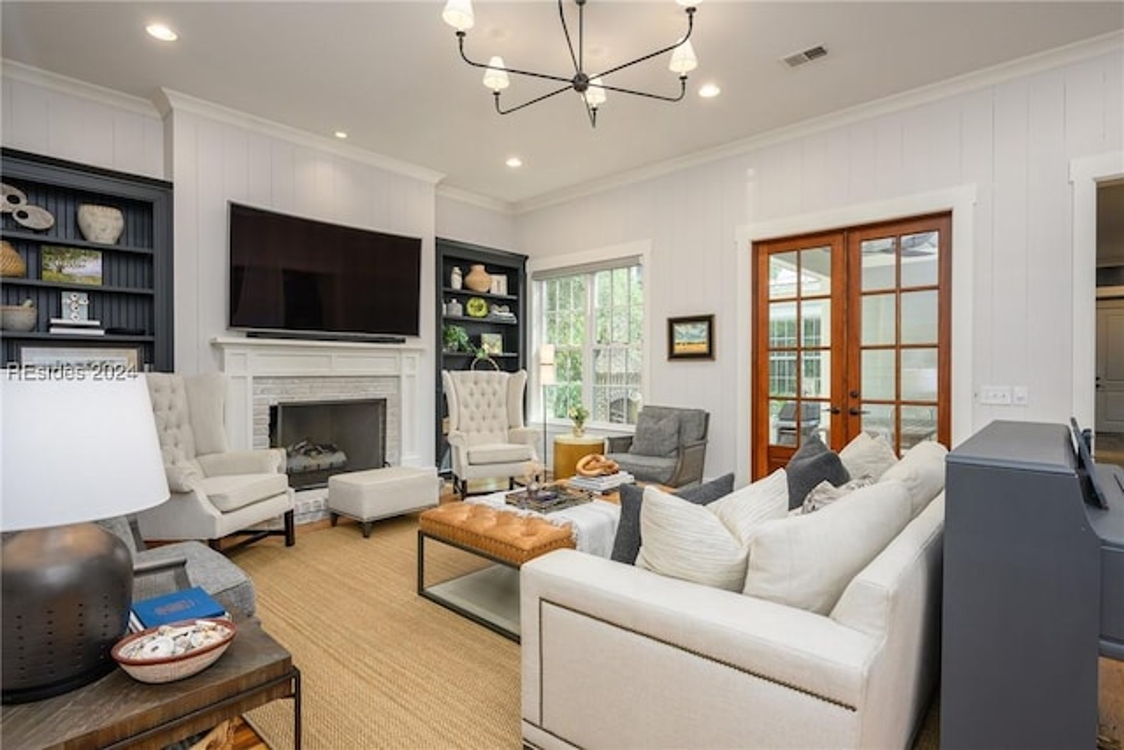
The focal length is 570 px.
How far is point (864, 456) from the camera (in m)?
2.598
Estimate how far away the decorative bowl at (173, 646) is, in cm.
121.5
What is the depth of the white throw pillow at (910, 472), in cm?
207.4
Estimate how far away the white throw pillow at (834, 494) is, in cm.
186.6
